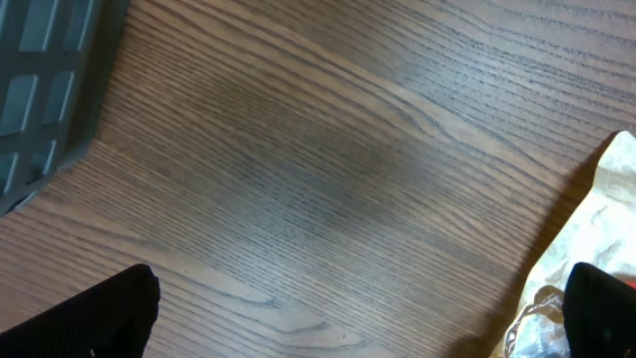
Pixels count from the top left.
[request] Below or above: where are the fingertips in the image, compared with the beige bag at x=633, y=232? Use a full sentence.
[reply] In the image, the fingertips are below the beige bag at x=633, y=232.
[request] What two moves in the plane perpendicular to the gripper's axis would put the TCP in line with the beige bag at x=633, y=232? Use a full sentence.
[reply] The alignment correction needed for the beige bag at x=633, y=232 in the gripper frame is 15.0 centimeters to the right and 4.7 centimeters down.
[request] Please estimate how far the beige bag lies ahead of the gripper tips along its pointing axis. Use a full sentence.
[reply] Along the tool axis, the beige bag sits beyond the tool tip by 8.3 centimeters.
